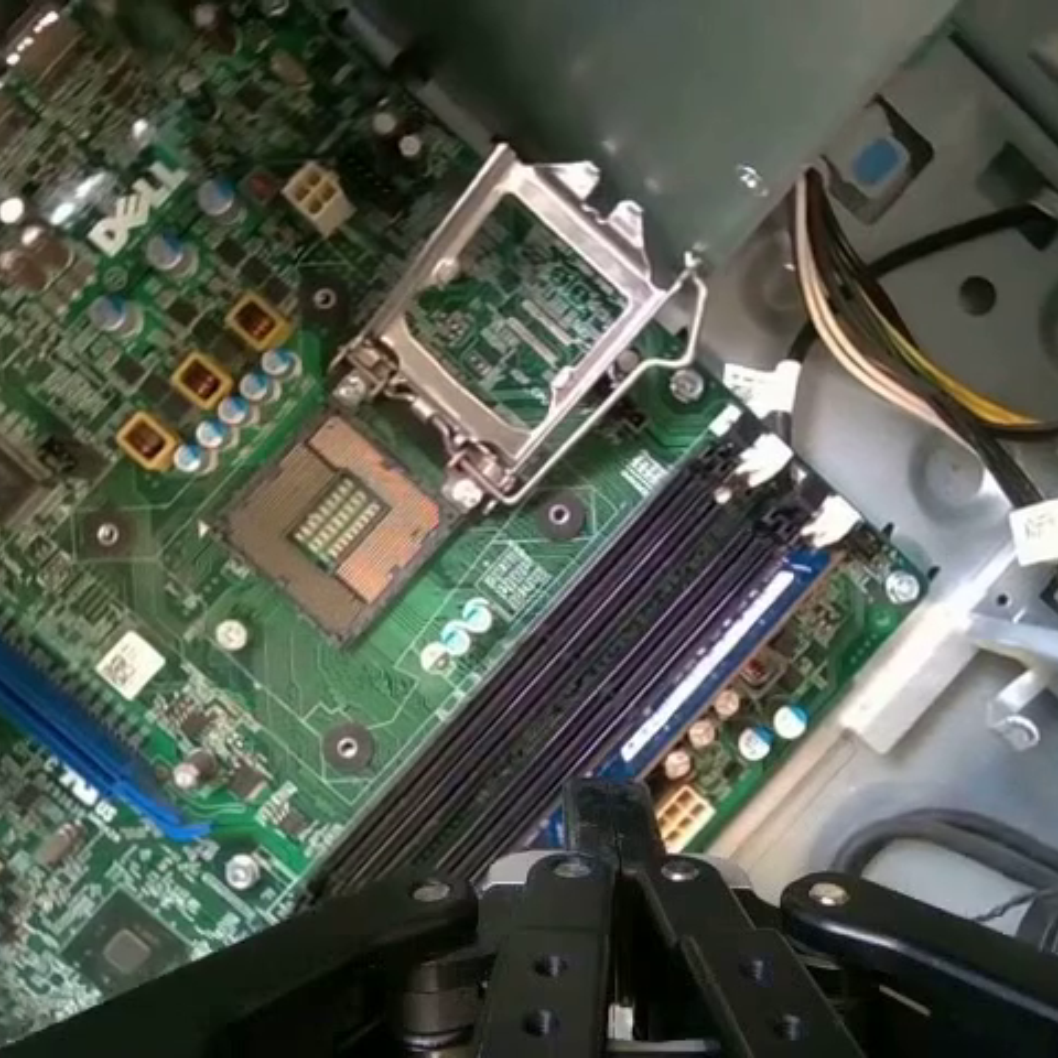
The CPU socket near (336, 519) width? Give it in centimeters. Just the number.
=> 4.1
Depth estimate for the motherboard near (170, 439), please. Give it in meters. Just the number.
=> 0.196
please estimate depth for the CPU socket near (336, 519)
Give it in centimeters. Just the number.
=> 20.5
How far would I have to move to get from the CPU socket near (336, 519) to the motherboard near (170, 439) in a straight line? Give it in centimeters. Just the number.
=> 4.1
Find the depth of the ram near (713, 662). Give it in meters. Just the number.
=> 0.186
